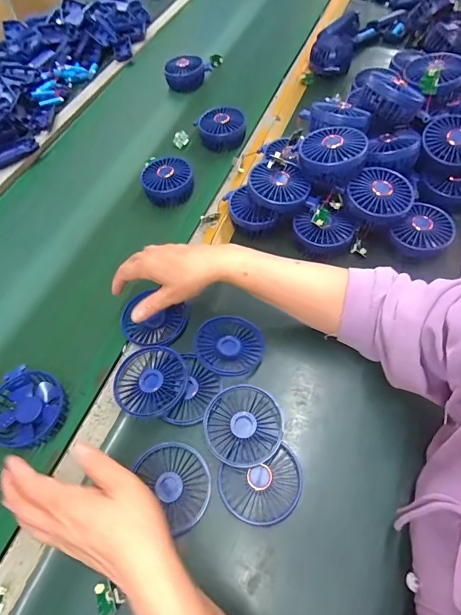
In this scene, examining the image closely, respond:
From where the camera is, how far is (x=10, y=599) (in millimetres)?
358

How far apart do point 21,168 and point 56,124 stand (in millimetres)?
136

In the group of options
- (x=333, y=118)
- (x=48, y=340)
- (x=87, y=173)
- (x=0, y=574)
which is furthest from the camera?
(x=87, y=173)

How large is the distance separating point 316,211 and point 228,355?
0.23 m

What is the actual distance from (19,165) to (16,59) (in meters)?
0.33

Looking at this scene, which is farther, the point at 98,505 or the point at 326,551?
the point at 326,551

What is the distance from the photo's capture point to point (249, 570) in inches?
14.31

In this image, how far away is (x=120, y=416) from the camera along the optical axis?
17.65 inches

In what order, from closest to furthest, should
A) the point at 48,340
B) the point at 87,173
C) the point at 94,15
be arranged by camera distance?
the point at 48,340
the point at 87,173
the point at 94,15

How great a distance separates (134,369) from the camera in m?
0.46

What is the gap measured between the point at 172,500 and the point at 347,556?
18.2 centimetres

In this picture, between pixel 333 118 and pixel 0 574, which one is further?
pixel 333 118

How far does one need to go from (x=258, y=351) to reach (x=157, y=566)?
26.1 cm

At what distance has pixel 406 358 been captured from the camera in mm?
364

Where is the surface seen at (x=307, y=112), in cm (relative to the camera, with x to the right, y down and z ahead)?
(11.4, -29.2, 56.0)

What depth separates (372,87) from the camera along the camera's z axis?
1.684 feet

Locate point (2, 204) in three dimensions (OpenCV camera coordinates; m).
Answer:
(-0.416, -0.189, 0.686)

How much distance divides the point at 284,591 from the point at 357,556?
0.256 feet

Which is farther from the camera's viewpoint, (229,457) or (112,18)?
(112,18)

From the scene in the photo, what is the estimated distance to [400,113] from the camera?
54.7 cm

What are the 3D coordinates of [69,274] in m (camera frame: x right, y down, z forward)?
(-0.322, -0.066, 0.748)

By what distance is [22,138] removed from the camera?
728 mm

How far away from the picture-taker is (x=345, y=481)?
40.2cm
